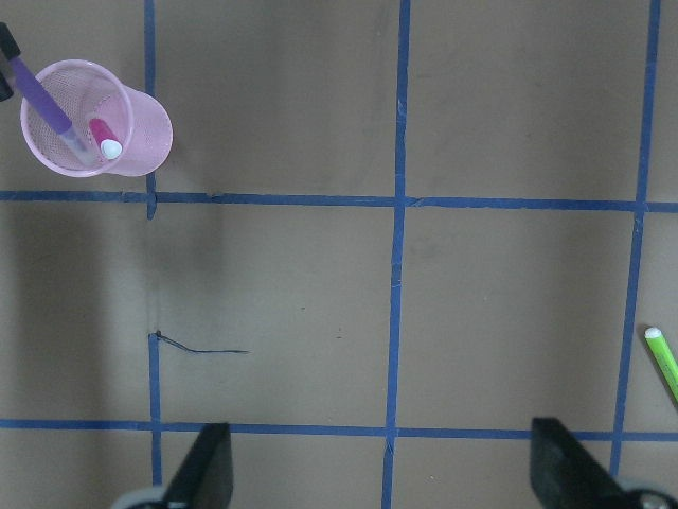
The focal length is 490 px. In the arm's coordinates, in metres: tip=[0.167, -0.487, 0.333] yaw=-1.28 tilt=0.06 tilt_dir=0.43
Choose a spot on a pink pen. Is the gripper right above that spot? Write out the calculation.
Pink pen: at (109, 143)
Where the gripper would land: (357, 293)
Error right in the image ≈ -0.186 m
Error up in the image ≈ 0.135 m
Image right, in the arm's axes = (cos(yaw), sin(yaw)) = (cos(-1.28), sin(-1.28)) = (0.287, -0.958)
Image up, in the arm's axes = (-sin(yaw), cos(yaw)) = (0.958, 0.287)
Move = error right × image right + error up × image up = -0.186 × (0.287, -0.958) + 0.135 × (0.958, 0.287) = (0.076, 0.217) m
Target = tip + move = (0.167, -0.487) + (0.076, 0.217) = (0.243, -0.270) m
Length of the move = √(0.076² + 0.217²) = 0.230 m
Lined up (within 0.02 m)? 0.230 ≥ 0.02, so no
